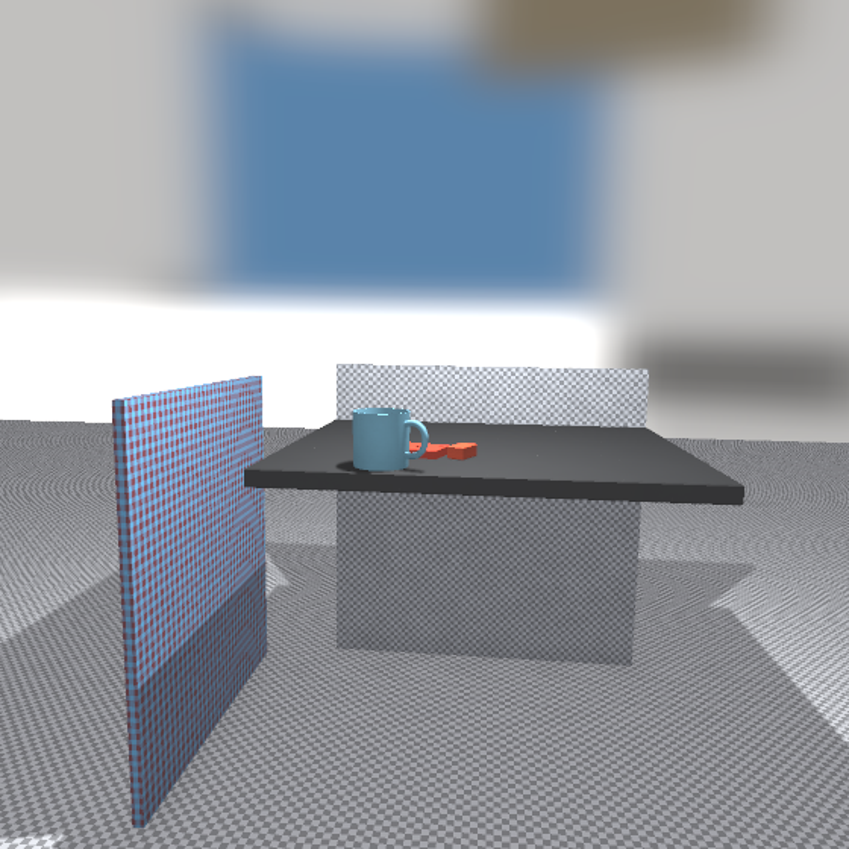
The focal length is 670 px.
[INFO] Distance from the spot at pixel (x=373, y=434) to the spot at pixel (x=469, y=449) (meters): 0.19m
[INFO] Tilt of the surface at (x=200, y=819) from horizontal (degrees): 0 degrees
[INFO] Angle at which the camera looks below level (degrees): 8 degrees
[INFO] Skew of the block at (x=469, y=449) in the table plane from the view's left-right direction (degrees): 58 degrees
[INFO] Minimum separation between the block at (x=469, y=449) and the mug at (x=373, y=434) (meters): 0.08m
